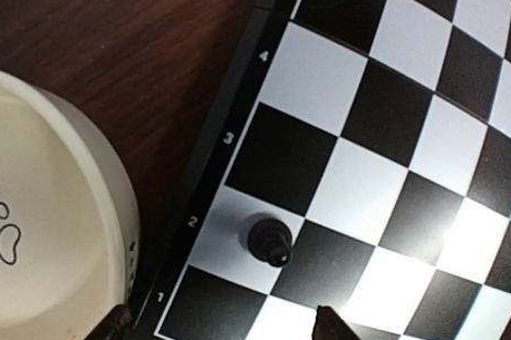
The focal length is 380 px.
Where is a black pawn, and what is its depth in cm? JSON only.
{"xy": [268, 241], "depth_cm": 12.1}
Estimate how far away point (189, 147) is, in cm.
14.5
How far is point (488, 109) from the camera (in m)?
0.132
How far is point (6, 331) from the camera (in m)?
0.131
